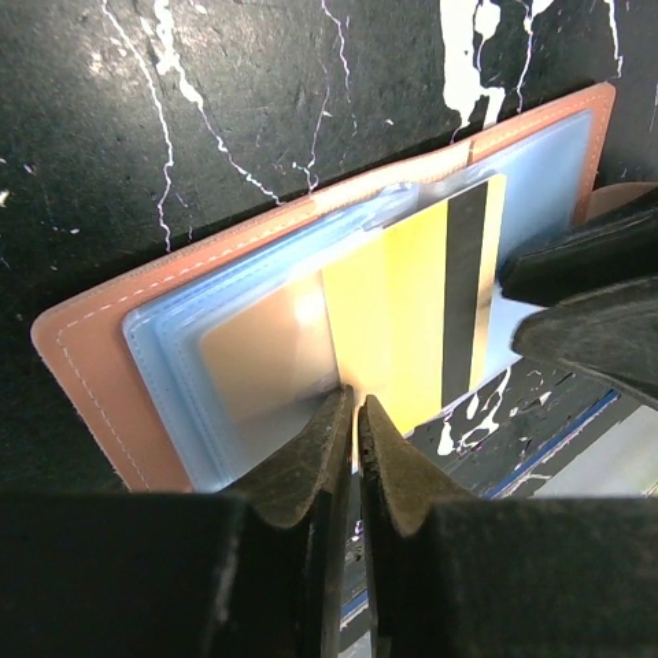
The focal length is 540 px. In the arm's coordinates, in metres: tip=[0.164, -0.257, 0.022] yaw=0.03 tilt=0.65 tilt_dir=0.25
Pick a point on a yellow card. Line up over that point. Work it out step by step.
Yellow card: at (403, 315)
Where the gripper would land: (332, 379)
Error right in the image ≈ 0.019 m
Error up in the image ≈ 0.020 m
Image right, in the arm's axes = (cos(yaw), sin(yaw)) = (cos(0.03), sin(0.03)) = (1.000, 0.030)
Image up, in the arm's axes = (-sin(yaw), cos(yaw)) = (-0.030, 1.000)
Move = error right × image right + error up × image up = 0.019 × (1.000, 0.030) + 0.020 × (-0.030, 1.000) = (0.018, 0.021) m
Goal = tip + move = (0.164, -0.257) + (0.018, 0.021) = (0.182, -0.236) m
Length of the move = √(0.018² + 0.021²) = 0.028 m
Lined up before the move (within 0.02 m)? 0.028 ≥ 0.02, so no
